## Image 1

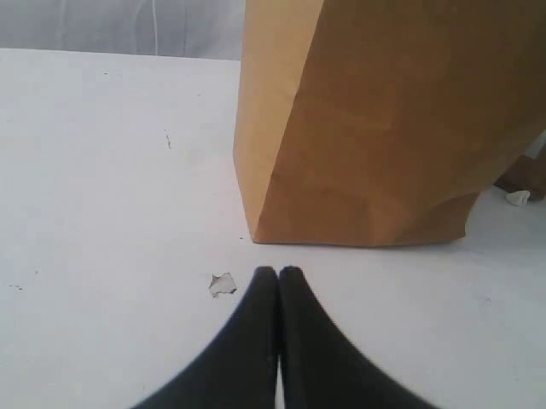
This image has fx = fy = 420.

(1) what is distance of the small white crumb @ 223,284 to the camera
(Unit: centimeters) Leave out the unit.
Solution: 33.3
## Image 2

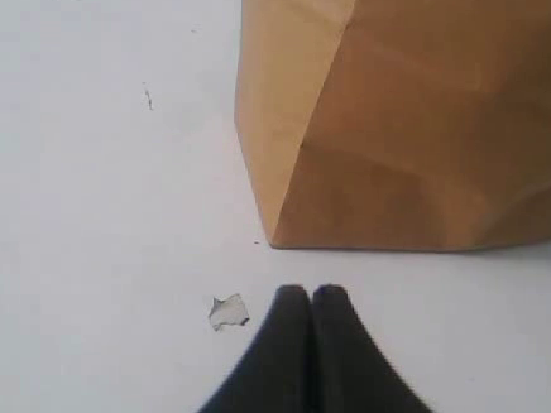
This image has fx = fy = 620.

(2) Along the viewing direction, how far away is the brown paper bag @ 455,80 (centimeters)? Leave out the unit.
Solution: 27.0
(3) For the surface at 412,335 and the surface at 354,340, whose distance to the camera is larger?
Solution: surface at 412,335
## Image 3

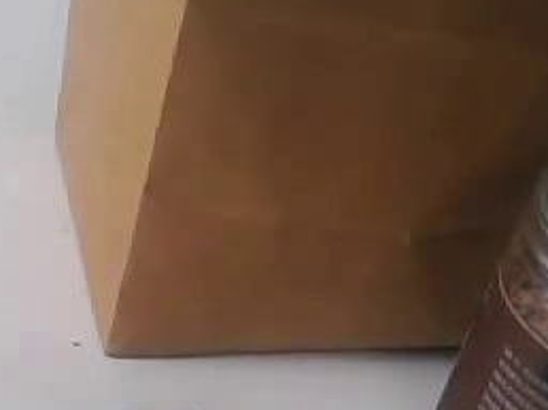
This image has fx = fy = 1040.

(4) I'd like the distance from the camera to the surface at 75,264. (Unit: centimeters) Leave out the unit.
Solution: 39.8
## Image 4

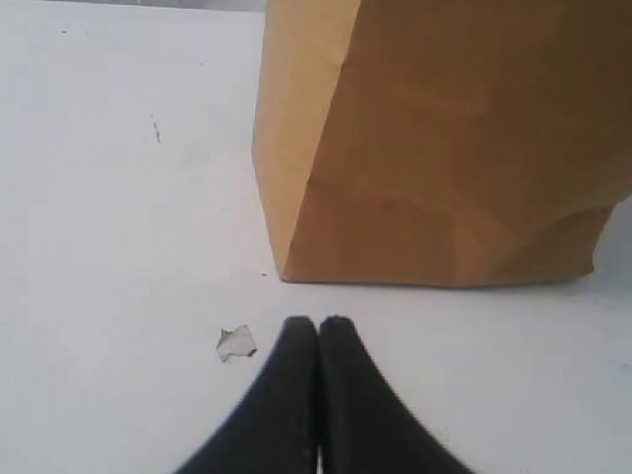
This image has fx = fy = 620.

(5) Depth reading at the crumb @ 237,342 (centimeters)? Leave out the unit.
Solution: 31.5
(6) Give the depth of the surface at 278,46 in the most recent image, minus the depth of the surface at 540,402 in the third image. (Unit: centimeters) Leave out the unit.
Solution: 5.7
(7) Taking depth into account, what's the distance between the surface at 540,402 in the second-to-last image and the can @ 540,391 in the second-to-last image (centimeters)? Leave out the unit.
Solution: 0.3
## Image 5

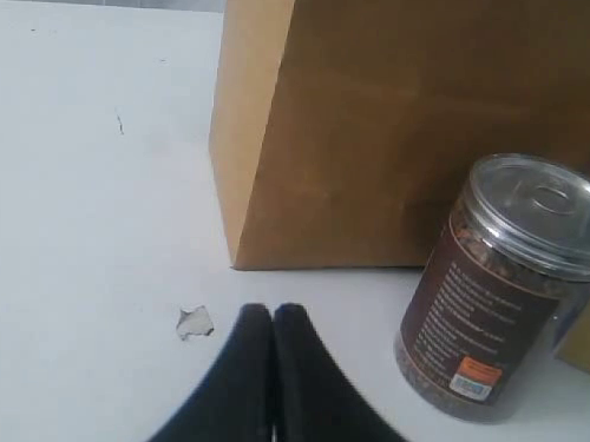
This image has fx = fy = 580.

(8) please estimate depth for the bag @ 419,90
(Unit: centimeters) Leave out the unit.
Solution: 29.3
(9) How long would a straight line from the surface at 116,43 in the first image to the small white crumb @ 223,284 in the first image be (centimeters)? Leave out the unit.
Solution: 56.6
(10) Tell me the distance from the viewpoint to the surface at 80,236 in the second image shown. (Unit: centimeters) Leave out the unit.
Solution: 34.2
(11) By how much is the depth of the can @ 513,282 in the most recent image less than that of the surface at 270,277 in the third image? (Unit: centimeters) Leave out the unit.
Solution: 8.6
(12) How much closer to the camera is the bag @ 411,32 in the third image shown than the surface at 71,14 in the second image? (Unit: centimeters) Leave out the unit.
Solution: 26.0
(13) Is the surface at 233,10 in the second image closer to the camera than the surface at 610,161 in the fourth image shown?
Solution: no
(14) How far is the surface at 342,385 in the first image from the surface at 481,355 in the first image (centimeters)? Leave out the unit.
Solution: 30.5
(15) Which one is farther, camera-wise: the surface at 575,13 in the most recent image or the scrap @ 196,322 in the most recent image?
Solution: scrap @ 196,322 in the most recent image
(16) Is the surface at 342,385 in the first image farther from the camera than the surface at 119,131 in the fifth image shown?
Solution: no
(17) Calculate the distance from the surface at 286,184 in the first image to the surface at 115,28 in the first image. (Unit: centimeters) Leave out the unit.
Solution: 54.3
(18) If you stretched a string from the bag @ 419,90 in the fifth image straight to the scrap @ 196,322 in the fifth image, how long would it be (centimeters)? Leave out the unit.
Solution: 17.3
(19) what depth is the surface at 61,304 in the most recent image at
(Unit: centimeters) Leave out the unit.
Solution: 31.5
